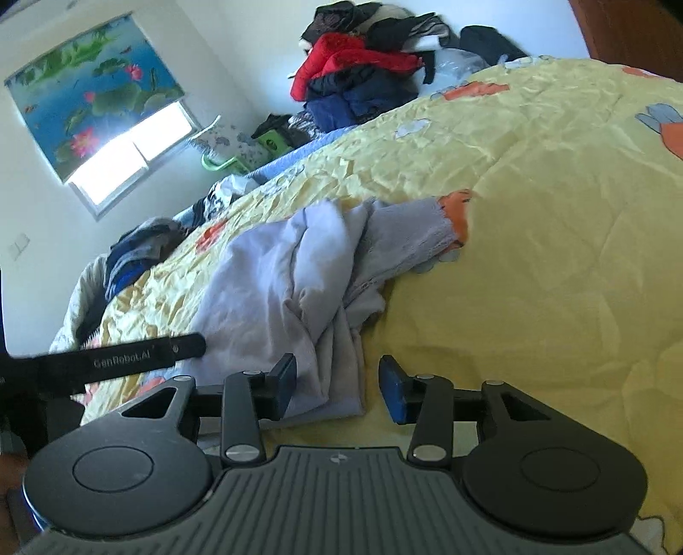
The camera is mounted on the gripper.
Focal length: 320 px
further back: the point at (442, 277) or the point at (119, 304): the point at (119, 304)
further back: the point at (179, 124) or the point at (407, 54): the point at (179, 124)
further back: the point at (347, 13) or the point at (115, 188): the point at (115, 188)
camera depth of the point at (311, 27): 1.28m
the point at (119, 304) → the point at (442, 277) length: 0.72m
